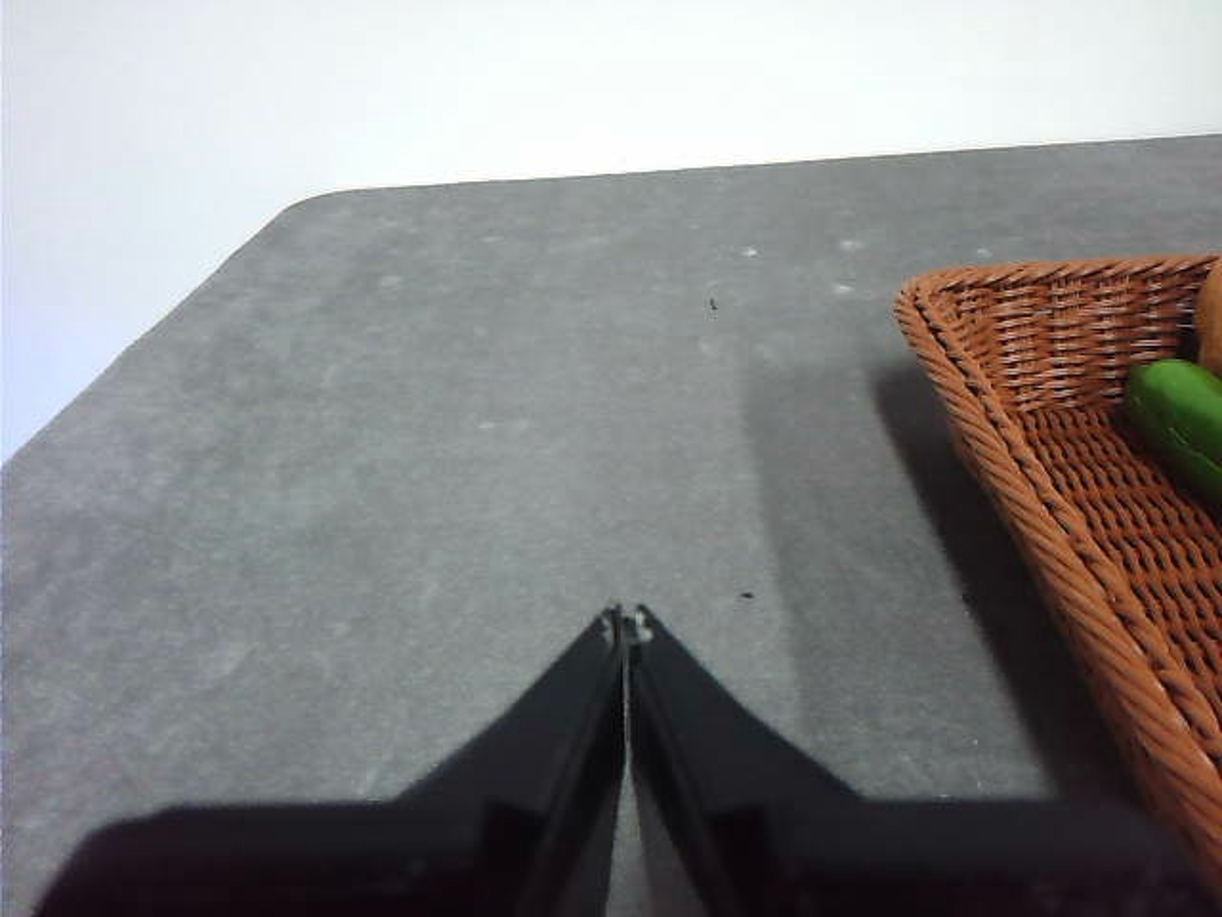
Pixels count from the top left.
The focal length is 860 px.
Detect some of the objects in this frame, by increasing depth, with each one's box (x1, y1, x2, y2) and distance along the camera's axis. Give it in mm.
- green cucumber: [1125, 359, 1222, 506]; 309 mm
- brown wicker basket: [895, 254, 1222, 888]; 366 mm

